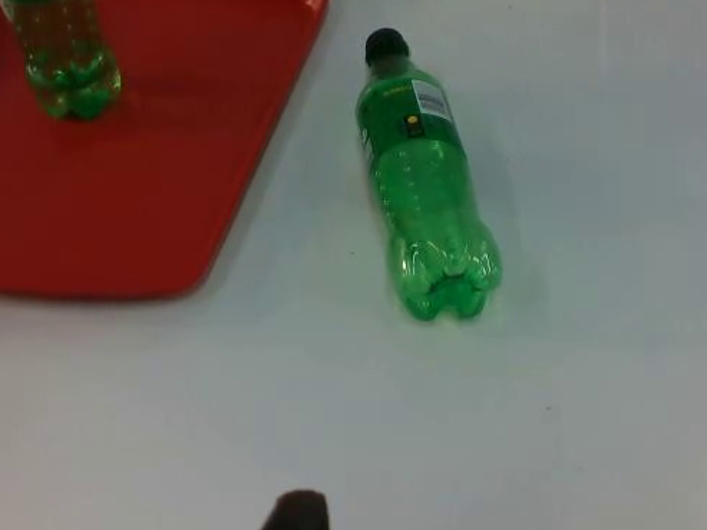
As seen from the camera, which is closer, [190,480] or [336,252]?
[190,480]

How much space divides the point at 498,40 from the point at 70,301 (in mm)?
372

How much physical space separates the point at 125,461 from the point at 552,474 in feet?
0.70

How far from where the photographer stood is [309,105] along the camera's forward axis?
0.63 m

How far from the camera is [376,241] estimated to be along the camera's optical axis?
538 millimetres

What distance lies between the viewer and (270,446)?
1.450 ft

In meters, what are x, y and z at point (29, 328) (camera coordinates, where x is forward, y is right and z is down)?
(0.501, -0.184, 0.037)

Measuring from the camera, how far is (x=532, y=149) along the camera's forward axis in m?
0.59

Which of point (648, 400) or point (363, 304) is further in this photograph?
point (363, 304)

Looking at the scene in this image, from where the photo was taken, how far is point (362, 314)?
49.9cm

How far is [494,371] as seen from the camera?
468 mm

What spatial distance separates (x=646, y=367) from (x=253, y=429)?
0.695 feet

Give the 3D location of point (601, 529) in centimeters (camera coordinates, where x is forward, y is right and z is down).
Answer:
(40.5, 11.6, 12.4)

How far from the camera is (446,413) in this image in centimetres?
45.2

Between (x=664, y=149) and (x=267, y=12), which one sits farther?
(x=267, y=12)

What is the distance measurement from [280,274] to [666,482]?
243mm

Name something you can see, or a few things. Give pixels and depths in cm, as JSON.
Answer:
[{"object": "red tray", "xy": [124, 186], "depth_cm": 57.5}]

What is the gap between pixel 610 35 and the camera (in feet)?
2.21
